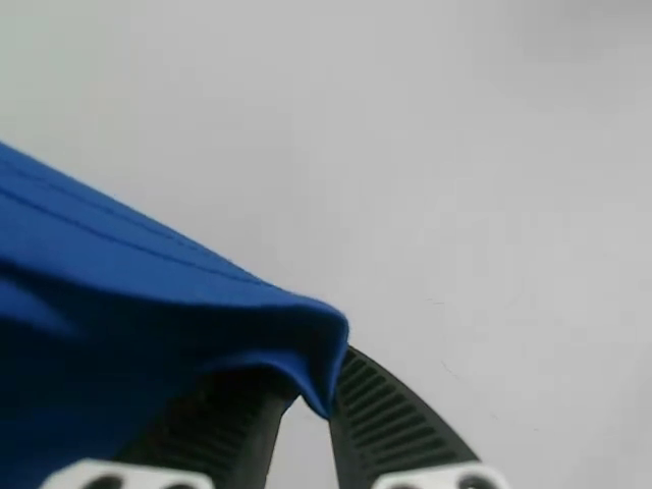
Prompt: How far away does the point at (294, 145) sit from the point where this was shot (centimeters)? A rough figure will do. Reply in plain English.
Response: Looking through the camera, the point at (294, 145) is about 26 centimetres away.

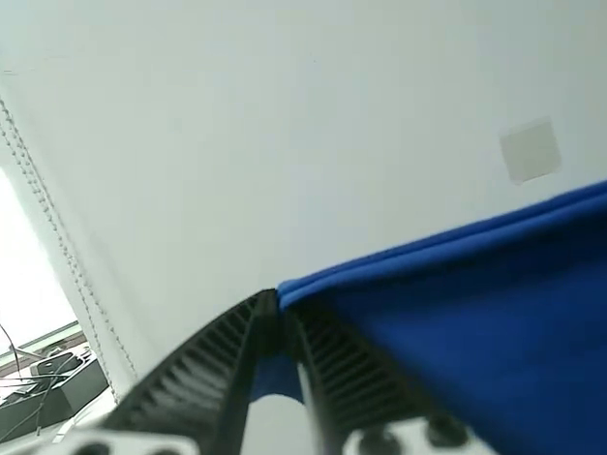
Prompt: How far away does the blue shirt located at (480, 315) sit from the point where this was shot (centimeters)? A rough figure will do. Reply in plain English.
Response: Looking through the camera, the blue shirt located at (480, 315) is about 15 centimetres away.

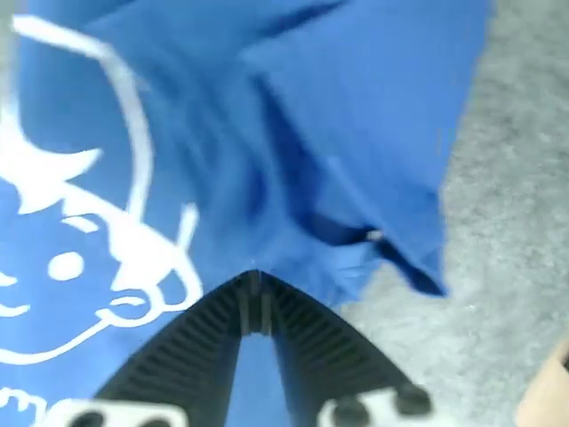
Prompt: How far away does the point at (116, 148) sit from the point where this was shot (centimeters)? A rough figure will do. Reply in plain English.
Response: Looking through the camera, the point at (116, 148) is about 14 centimetres away.

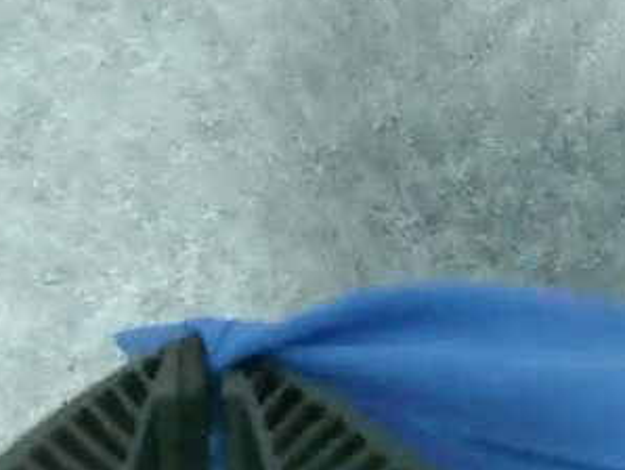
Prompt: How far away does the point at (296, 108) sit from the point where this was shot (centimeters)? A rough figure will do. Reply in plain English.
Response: Looking through the camera, the point at (296, 108) is about 30 centimetres away.

